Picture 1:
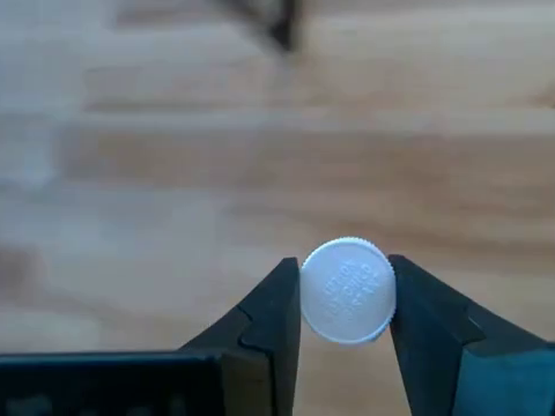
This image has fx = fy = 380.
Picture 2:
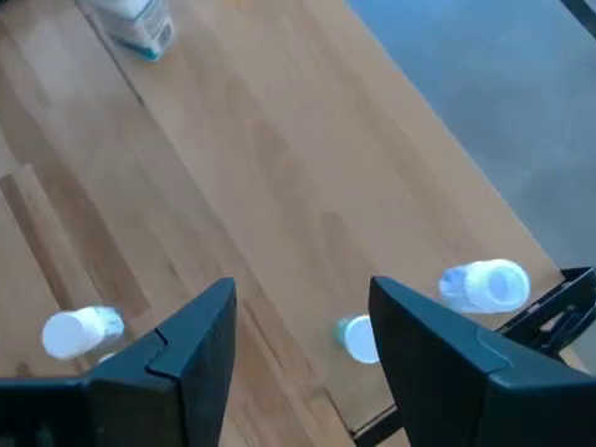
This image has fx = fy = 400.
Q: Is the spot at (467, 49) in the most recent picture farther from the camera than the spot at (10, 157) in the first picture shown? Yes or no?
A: yes
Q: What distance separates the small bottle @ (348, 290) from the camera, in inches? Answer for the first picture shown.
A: 3.8 inches
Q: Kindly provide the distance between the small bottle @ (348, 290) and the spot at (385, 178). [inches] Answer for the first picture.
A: 4.0 inches
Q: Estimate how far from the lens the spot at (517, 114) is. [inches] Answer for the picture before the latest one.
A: 6.5 inches
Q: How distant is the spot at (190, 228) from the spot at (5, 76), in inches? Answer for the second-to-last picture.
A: 6.4 inches
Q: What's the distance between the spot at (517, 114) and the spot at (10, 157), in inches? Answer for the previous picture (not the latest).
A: 11.8 inches
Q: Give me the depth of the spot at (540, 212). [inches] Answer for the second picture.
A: 52.9 inches
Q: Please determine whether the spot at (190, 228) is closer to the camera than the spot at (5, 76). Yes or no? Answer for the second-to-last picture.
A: yes
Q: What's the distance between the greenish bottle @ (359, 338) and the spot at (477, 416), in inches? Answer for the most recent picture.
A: 7.1 inches
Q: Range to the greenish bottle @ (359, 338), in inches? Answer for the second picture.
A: 9.4 inches
